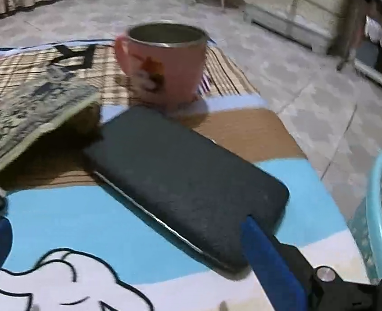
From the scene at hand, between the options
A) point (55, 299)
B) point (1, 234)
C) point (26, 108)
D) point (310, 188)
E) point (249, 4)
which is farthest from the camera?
point (249, 4)

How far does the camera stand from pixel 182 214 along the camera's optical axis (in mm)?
172

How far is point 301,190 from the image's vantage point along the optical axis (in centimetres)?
21.9

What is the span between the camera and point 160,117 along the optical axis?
23.0 centimetres

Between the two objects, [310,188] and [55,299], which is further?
[310,188]

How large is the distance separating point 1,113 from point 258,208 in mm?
220

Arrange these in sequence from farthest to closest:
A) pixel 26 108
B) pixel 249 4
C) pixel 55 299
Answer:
pixel 249 4 → pixel 26 108 → pixel 55 299

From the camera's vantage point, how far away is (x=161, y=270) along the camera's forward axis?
158 mm

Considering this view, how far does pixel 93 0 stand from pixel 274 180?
2.436m

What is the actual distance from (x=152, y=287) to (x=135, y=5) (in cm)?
229.1

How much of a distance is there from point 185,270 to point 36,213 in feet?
0.351

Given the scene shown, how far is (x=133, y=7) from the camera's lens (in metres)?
1.957

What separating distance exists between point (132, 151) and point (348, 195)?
0.934 meters

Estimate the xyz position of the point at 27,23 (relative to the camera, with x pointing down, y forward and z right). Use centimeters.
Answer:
(-96.7, 159.3, -114.6)

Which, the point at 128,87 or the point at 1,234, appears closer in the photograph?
the point at 1,234

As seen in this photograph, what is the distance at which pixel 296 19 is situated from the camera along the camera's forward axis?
170.4cm

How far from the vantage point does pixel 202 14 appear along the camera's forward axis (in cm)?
199.0

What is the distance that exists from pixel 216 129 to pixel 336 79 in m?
1.609

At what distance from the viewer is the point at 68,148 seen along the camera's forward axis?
0.211 meters

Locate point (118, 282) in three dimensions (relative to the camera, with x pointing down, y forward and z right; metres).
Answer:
(0.075, 0.148, -0.039)

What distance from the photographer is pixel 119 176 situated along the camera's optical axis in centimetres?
18.5

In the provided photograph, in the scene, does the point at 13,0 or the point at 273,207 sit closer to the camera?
the point at 273,207

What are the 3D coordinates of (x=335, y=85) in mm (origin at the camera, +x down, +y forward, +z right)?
(-385, 1464, 885)
